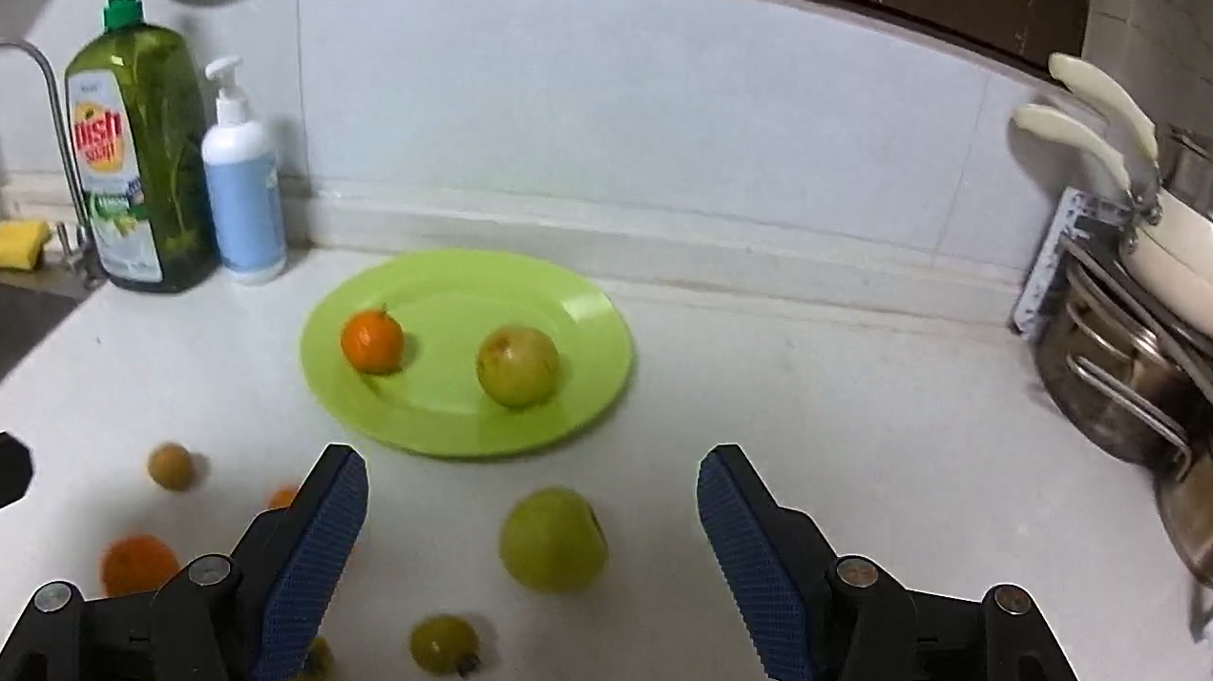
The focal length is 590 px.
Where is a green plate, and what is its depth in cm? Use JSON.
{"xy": [601, 324], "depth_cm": 41.1}
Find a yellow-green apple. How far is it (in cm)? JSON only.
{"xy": [518, 364], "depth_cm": 32.9}
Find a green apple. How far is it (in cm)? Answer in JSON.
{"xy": [554, 539], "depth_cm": 23.1}
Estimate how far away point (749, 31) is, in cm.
39.2
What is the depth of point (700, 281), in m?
0.491
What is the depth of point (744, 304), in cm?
47.6
